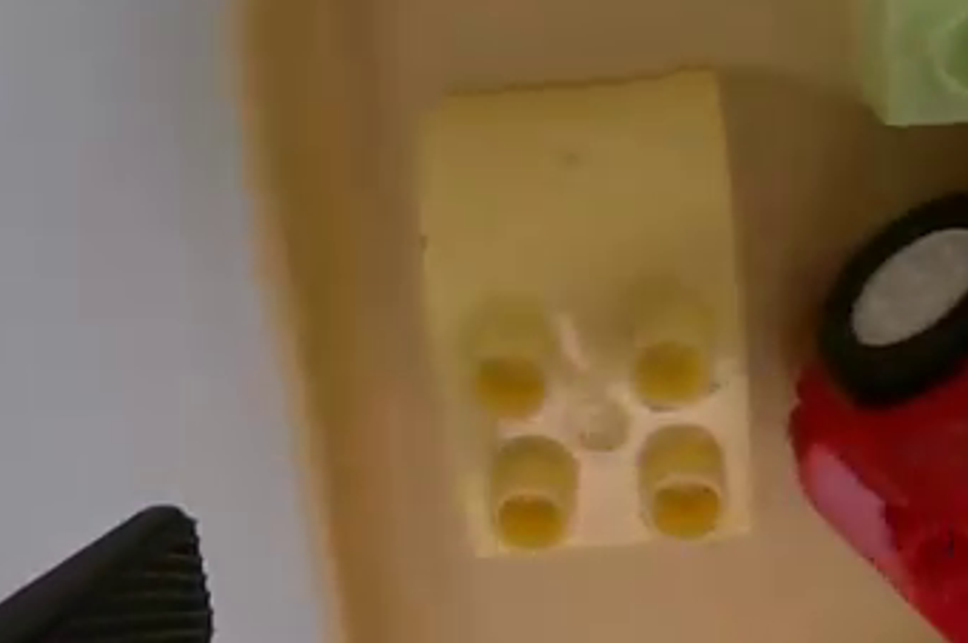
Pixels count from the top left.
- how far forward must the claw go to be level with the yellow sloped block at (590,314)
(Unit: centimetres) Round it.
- 2 centimetres.
